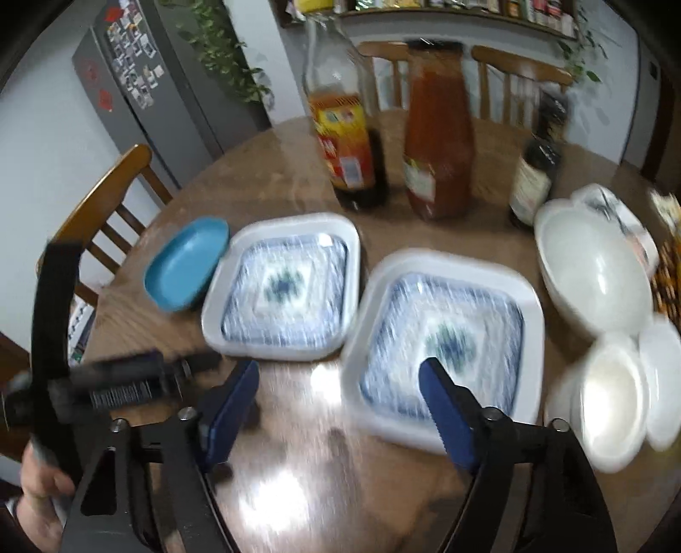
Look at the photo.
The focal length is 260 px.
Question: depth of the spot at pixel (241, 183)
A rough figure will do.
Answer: approximately 15 in

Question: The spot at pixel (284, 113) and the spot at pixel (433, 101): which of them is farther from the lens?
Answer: the spot at pixel (284, 113)

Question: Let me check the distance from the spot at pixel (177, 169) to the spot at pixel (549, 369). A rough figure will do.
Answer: approximately 62 in

